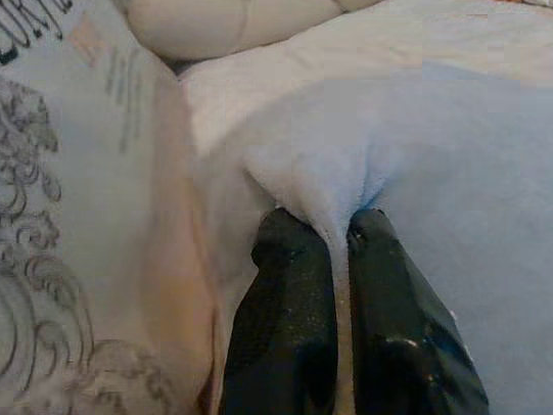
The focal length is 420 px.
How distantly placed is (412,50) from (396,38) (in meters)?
0.080

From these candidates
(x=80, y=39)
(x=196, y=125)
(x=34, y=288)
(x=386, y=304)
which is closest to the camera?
(x=386, y=304)

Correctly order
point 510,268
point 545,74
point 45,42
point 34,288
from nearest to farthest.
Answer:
point 510,268
point 34,288
point 45,42
point 545,74

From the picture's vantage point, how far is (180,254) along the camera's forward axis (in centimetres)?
45.3

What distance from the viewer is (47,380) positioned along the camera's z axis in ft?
0.630

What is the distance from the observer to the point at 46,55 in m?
0.383

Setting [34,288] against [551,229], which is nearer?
[551,229]

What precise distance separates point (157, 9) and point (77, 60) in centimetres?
57.4

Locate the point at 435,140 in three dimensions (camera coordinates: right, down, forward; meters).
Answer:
(0.043, -0.018, 0.111)

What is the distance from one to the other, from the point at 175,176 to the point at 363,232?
1.718 feet

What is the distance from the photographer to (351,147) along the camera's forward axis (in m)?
0.103

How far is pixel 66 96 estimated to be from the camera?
1.246 ft

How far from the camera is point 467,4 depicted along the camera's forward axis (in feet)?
3.009

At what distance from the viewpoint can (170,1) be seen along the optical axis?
0.955 m

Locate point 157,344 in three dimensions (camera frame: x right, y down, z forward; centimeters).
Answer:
(-8.9, 10.3, 31.8)

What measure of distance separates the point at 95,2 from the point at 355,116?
0.717 m

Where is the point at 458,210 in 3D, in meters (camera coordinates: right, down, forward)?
(0.049, 0.001, 0.112)

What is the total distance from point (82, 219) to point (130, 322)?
0.080 m

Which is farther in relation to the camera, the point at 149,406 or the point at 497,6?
the point at 497,6

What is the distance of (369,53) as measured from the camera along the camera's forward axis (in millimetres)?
843

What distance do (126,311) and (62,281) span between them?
0.065 metres

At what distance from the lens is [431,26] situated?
875mm

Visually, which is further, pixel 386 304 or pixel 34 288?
pixel 34 288
